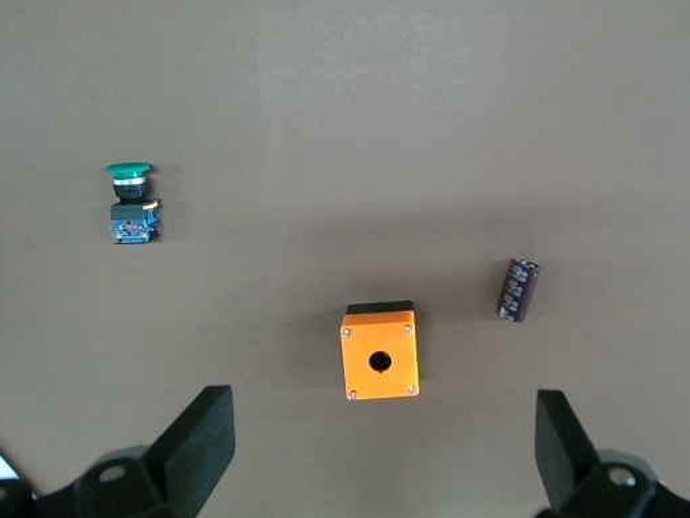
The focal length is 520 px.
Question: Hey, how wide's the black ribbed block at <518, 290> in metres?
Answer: 0.034

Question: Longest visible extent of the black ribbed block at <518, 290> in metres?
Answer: 0.066

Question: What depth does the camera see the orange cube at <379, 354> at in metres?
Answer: 0.523

